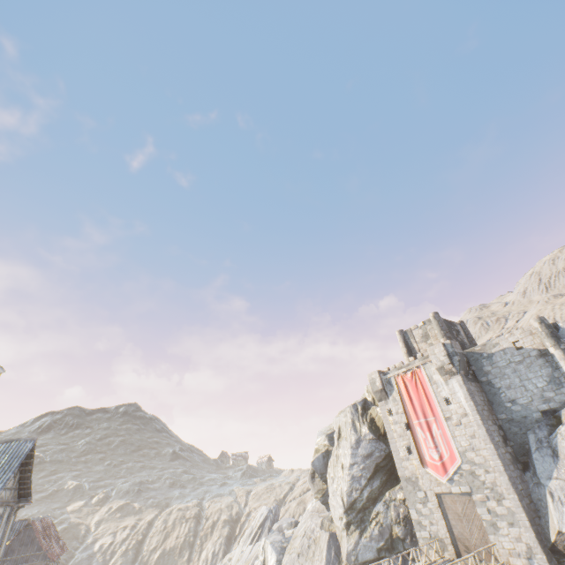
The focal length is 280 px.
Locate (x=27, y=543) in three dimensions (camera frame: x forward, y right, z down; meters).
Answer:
(23.53, -21.21, 21.73)

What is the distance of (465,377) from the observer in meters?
24.2

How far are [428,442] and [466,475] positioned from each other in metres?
3.21

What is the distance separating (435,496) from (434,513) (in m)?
1.22

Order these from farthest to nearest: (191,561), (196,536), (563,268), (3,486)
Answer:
(563,268)
(196,536)
(191,561)
(3,486)

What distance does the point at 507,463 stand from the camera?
20.6 metres

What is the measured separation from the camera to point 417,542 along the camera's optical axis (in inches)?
973

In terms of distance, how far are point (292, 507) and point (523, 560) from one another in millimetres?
45386

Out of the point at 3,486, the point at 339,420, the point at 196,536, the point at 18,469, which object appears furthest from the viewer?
the point at 196,536

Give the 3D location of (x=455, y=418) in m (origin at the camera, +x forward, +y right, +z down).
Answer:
(23.33, 14.25, 11.19)

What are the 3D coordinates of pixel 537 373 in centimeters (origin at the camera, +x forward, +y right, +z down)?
(2202, 1985, 712)

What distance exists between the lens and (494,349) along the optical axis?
2472 centimetres

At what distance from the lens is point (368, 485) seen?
28547 mm

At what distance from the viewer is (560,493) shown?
17.8m

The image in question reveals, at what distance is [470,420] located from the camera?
22406 millimetres

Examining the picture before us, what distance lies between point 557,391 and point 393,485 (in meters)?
16.7

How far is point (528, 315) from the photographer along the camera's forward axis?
59.0 metres

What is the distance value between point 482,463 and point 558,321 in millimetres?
44060

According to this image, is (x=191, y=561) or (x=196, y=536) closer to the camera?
(x=191, y=561)

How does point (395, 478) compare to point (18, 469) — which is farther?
point (395, 478)

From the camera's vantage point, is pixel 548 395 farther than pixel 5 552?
No

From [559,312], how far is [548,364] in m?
41.8

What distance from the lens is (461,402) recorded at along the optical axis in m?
23.2
